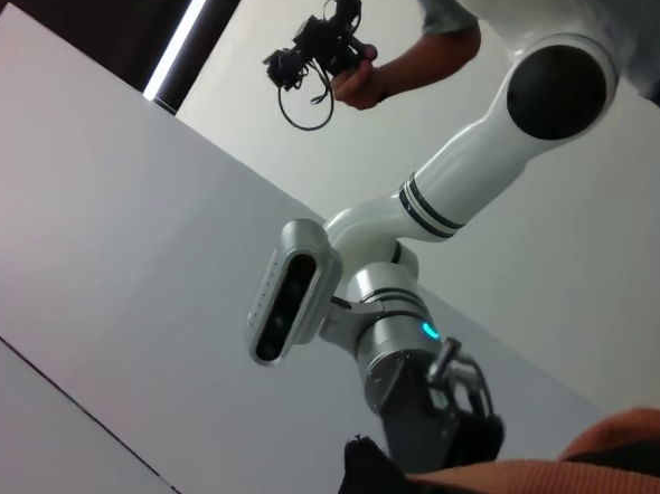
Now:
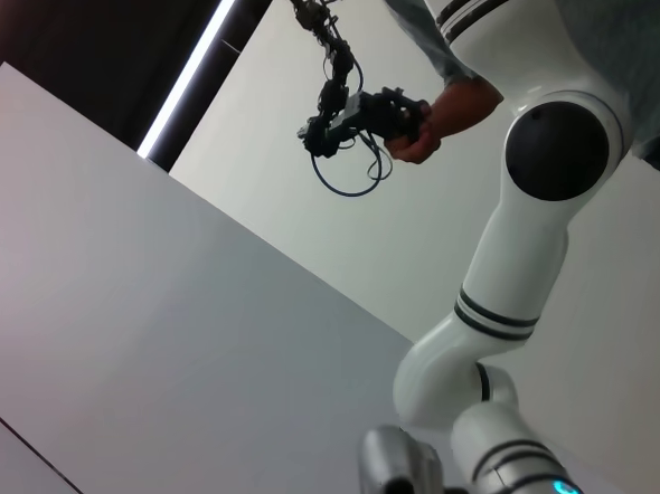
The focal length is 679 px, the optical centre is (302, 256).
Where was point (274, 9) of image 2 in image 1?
out of view
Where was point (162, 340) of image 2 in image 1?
[172, 279]
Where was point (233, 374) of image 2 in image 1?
[241, 312]
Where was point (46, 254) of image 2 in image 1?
[57, 196]
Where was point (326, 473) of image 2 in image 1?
[330, 404]
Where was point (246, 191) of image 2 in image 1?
[255, 130]
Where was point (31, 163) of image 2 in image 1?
[39, 105]
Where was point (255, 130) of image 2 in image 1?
[263, 66]
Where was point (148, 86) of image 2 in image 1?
[154, 21]
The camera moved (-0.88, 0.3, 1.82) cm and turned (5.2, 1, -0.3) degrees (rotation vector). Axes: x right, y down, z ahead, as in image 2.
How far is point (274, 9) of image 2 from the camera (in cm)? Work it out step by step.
Match in image 1: out of view, so can't triangulate
Depth ≈ 315.8 cm
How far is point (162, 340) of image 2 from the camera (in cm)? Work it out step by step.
Match in image 1: (172, 279)
Lens distortion: small
Corrected for the turn = (172, 279) rotated by (-5.2, -1, 0.3) degrees = (158, 341)
Shift in x = 158 - 162 = -4 px, too small to triangulate
Depth ≈ 89.8 cm
